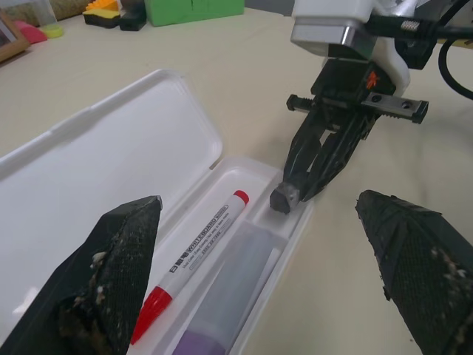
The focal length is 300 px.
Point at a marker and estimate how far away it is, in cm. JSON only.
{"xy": [166, 291], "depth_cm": 17.9}
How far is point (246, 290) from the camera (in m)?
0.184
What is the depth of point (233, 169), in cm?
26.3
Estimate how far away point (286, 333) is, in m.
0.168
